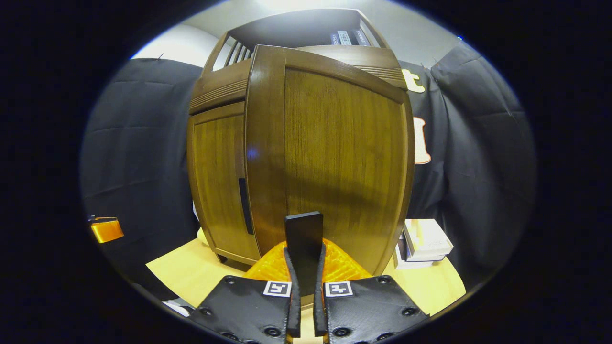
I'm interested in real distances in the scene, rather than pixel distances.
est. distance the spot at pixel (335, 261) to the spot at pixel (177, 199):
99 cm.
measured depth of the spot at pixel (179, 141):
63 cm.
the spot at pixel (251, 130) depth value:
12 cm.
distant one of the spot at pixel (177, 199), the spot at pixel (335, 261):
The spot at pixel (177, 199).
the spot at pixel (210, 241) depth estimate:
40 cm.
